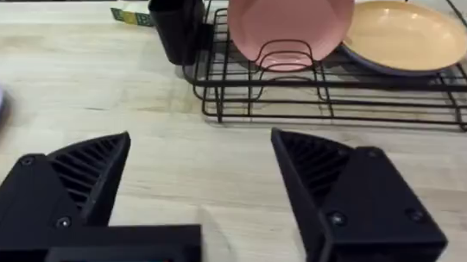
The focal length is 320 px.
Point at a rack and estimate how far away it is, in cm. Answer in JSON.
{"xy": [224, 84], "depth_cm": 37.0}
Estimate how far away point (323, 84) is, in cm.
36.3
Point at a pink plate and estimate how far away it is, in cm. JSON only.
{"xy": [291, 3], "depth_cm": 46.3}
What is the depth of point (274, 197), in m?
0.372
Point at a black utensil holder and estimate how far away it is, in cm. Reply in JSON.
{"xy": [181, 34], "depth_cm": 44.4}
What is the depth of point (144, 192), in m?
0.391
